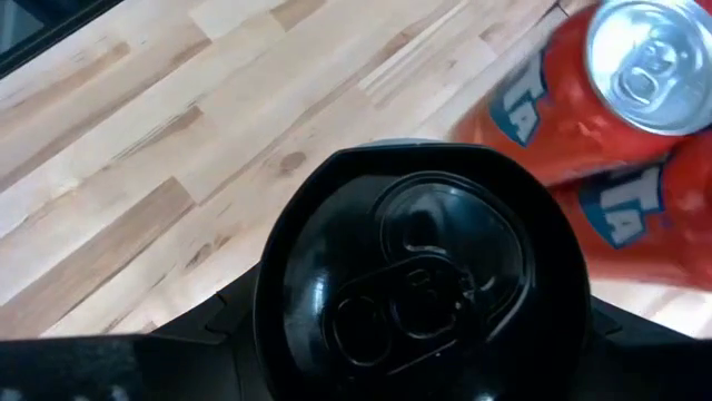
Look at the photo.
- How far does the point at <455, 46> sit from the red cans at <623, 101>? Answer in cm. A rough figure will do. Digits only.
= 33
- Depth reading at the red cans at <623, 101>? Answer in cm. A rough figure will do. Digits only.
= 12
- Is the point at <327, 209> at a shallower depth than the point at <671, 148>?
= Yes
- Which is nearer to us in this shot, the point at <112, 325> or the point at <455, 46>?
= point at <112, 325>
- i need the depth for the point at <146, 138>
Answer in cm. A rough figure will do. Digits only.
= 36
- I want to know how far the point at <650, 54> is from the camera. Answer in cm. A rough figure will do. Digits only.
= 13
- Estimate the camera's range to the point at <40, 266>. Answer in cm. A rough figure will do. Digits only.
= 34
